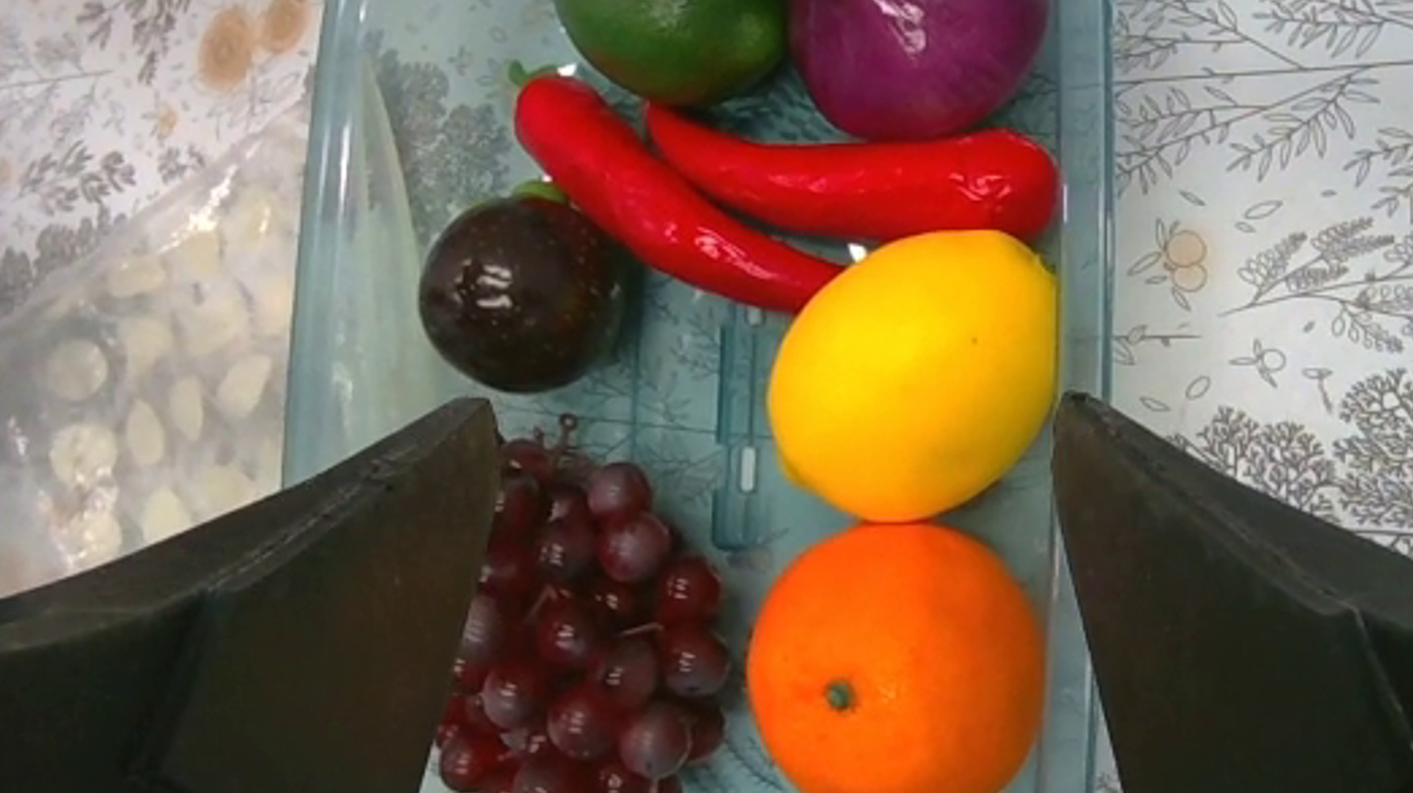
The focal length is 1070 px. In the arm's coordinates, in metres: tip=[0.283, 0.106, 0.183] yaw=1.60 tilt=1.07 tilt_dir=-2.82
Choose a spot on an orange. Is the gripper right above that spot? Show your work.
Orange: pixel (894, 659)
Going straight down, the gripper lands at: (1014, 422)
Gap right in the image ≈ -0.025 m
Gap up in the image ≈ -0.054 m
Image right, in the arm's axes = (cos(yaw), sin(yaw)) = (cos(1.60), sin(1.60)) = (-0.029, 1.000)
Image up, in the arm's axes = (-sin(yaw), cos(yaw)) = (-1.000, -0.029)
Move = gap right × image right + gap up × image up = -0.025 × (-0.029, 1.000) + (-0.054) × (-1.000, -0.029) = (0.055, -0.023) m
Target = tip + move = (0.283, 0.106) + (0.055, -0.023) = (0.338, 0.083) m
Distance to move = √(0.055² + (-0.023)²) = 0.060 m
Lined up (within 0.02 m)? 0.060 ≥ 0.02, so no
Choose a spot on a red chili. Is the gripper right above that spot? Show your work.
Red chili: pixel (640, 204)
Going straight down, the gripper lands at: (1014, 422)
Gap right in the image ≈ -0.116 m
Gap up in the image ≈ 0.064 m
Image right, in the arm's axes = (cos(yaw), sin(yaw)) = (cos(1.60), sin(1.60)) = (-0.029, 1.000)
Image up, in the arm's axes = (-sin(yaw), cos(yaw)) = (-1.000, -0.029)
Move = gap right × image right + gap up × image up = -0.116 × (-0.029, 1.000) + 0.064 × (-1.000, -0.029) = (-0.061, -0.118) m
Target = tip + move = (0.283, 0.106) + (-0.061, -0.118) = (0.222, -0.012) m
Distance to move = √((-0.061)² + (-0.118)²) = 0.133 m
Lined up (within 0.02 m)? 0.133 ≥ 0.02, so no
